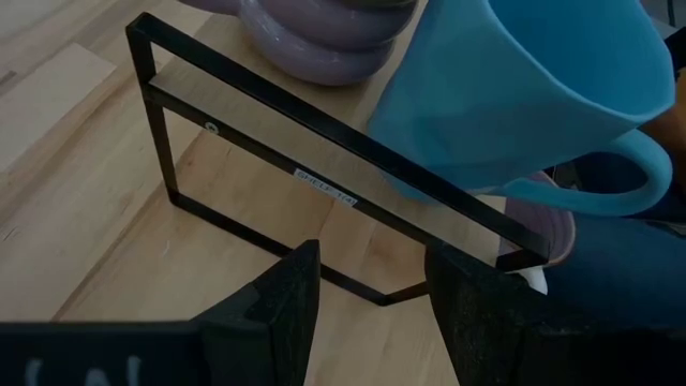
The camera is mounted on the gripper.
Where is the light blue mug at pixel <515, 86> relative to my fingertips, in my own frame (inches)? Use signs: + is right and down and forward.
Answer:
+1.6, -2.0, +0.4
